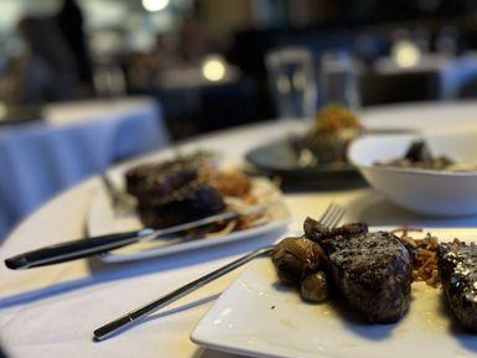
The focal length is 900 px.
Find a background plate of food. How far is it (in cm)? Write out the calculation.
Location: (186, 203)
Opposite edges: (89, 211), (283, 201)
Apparent size = sqrt((283 - 89)^2 + (211 - 201)^2) = 194 px
True size ≈ 18.6 cm
Distance = focal length * true size / apparent size = 900 * 18.6 / 194 = 86.3 cm
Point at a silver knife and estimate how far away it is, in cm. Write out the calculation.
Location: (109, 243)
Opposite edges: (5, 263), (263, 208)
Apparent size = sqrt((263 - 5)^2 + (263 - 208)^2) = 264 px
True size ≈ 21.5 cm
Distance = focal length * true size / apparent size = 900 * 21.5 / 264 = 73.3 cm
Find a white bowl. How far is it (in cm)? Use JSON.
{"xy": [455, 185], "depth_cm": 79.1}
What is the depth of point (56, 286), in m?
0.748
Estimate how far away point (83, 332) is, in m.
0.671
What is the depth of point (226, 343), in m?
0.602
